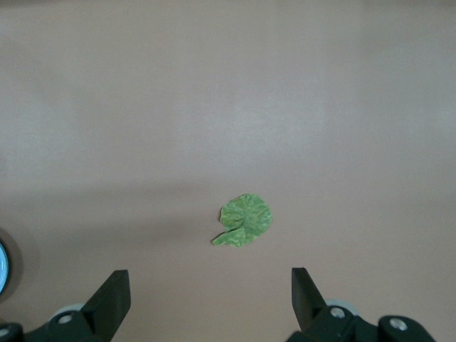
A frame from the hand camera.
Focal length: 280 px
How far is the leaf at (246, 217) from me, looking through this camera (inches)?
~24.4 inches
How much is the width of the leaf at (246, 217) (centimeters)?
~10.1 centimeters
